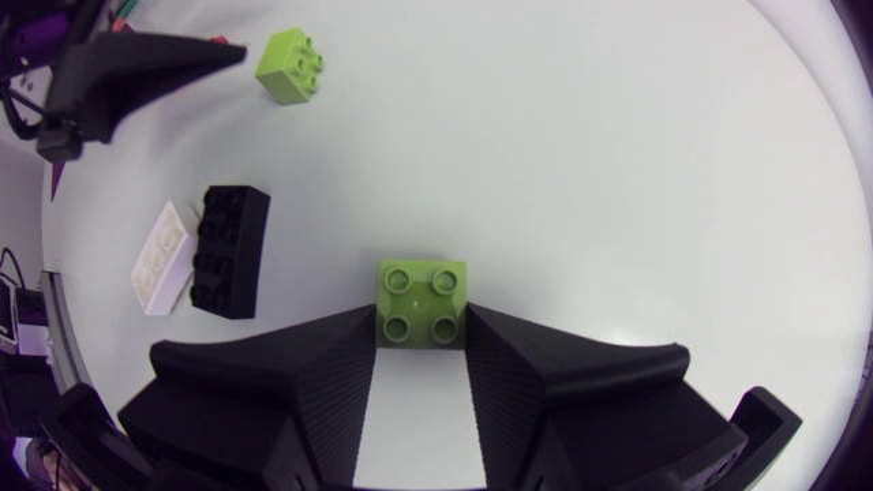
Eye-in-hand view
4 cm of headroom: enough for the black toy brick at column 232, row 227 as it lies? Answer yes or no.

Yes.

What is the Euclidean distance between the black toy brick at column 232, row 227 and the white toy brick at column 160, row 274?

About 6.3 cm.

